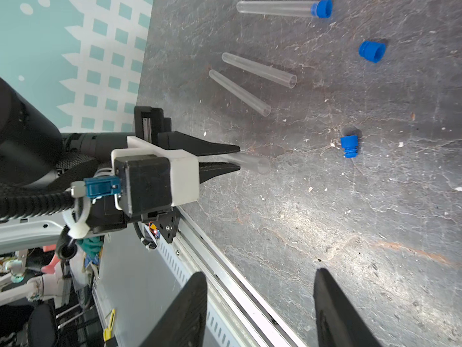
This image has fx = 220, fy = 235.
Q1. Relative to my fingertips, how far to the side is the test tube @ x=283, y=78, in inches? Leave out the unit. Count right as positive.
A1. +1.2

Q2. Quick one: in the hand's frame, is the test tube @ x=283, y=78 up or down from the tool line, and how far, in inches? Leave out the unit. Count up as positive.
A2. +2.0

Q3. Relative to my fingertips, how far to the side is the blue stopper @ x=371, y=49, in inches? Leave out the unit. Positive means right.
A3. +4.2

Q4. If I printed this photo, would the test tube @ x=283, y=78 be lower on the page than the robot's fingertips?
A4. no

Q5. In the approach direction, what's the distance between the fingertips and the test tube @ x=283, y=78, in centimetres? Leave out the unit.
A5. 23.4

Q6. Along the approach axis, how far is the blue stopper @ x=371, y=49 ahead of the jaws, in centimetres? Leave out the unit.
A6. 17.0

